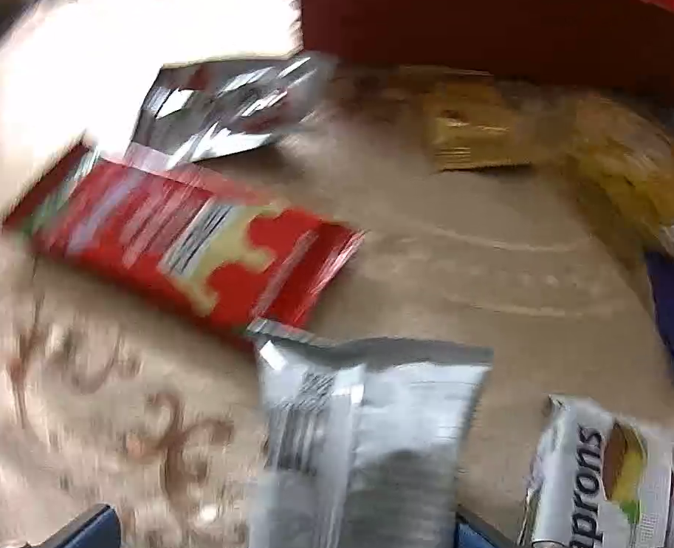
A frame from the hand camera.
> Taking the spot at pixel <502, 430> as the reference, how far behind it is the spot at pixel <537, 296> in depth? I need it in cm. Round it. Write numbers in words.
Three centimetres
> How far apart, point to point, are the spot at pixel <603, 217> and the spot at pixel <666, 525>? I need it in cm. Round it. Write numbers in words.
Thirteen centimetres
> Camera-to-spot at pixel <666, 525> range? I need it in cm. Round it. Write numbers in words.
Twelve centimetres
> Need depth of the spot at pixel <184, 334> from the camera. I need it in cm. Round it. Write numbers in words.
Sixteen centimetres
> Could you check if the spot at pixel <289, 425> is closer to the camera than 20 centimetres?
Yes
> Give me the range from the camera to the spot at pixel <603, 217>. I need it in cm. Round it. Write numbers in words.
Twenty-one centimetres
